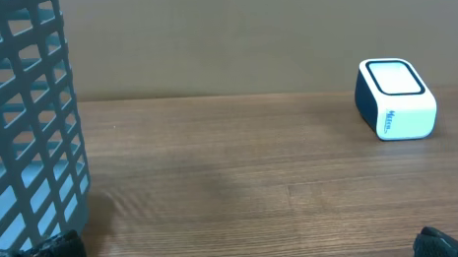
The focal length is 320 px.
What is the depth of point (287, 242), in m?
0.312
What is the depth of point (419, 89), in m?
0.471
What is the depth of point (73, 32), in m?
0.558
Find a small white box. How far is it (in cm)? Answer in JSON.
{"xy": [395, 102], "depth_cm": 45.0}
